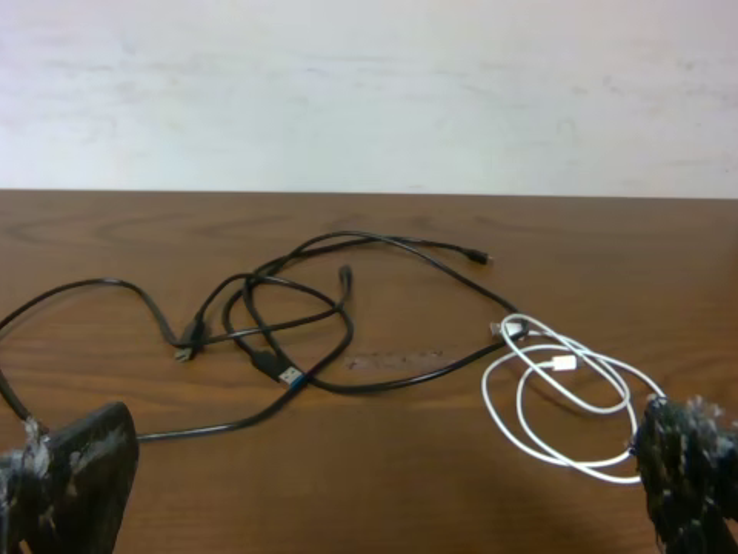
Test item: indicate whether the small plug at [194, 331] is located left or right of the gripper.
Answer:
left
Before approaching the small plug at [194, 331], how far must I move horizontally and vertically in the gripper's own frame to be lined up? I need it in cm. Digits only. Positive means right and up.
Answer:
-13.8, -12.2
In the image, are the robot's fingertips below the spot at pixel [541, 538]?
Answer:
no
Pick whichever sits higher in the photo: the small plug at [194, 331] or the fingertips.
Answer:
the small plug at [194, 331]
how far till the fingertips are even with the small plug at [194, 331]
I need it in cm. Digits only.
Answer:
24.8
